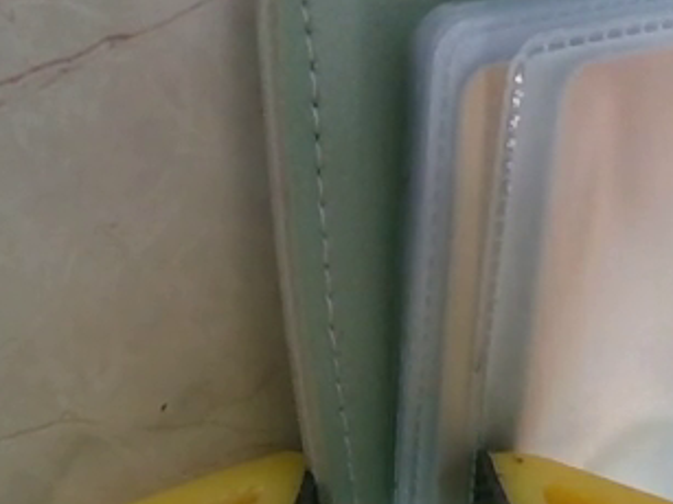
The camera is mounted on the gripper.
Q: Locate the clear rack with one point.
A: I can't find the clear rack in this picture.
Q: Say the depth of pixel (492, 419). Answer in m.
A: About 0.089 m
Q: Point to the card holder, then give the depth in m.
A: (343, 193), 0.078 m
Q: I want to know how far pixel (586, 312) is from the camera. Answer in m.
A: About 0.089 m
